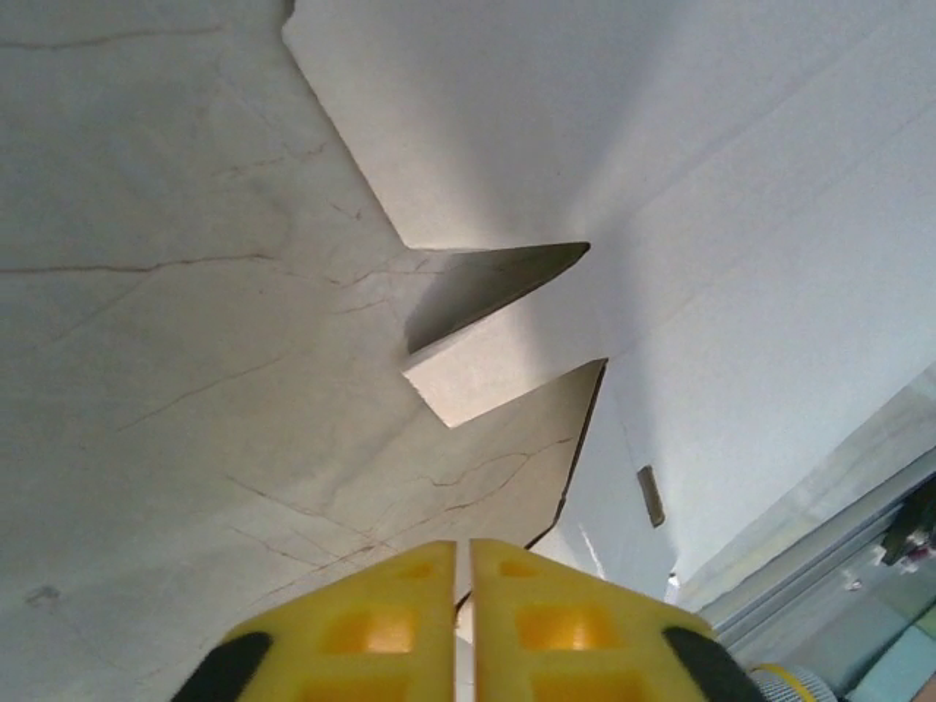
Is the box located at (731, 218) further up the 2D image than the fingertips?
Yes.
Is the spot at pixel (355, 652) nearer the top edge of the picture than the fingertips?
No.
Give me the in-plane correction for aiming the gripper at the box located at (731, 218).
Move 5.6 cm right and 4.5 cm up.
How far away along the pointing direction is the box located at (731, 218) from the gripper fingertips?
5.2 cm.
